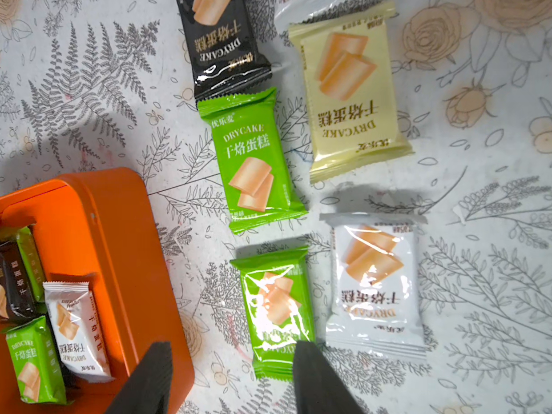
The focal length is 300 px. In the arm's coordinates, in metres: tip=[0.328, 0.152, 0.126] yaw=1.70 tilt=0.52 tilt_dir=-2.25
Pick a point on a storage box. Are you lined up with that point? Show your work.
Storage box: pixel (89, 212)
Going straight down, the gripper lands at: (291, 261)
Offset right in the image ≈ -0.115 m
Offset up in the image ≈ 0.028 m
Image right, in the arm's axes = (cos(yaw), sin(yaw)) = (cos(1.70), sin(1.70)) = (-0.129, 0.992)
Image up, in the arm's axes = (-sin(yaw), cos(yaw)) = (-0.992, -0.129)
Move = offset right × image right + offset up × image up = -0.115 × (-0.129, 0.992) + 0.028 × (-0.992, -0.129) = (-0.013, -0.118) m
Target = tip + move = (0.328, 0.152) + (-0.013, -0.118) = (0.315, 0.034) m
Length of the move = √((-0.013)² + (-0.118)²) = 0.119 m
Lined up (within 0.02 m)? 0.119 ≥ 0.02, so no
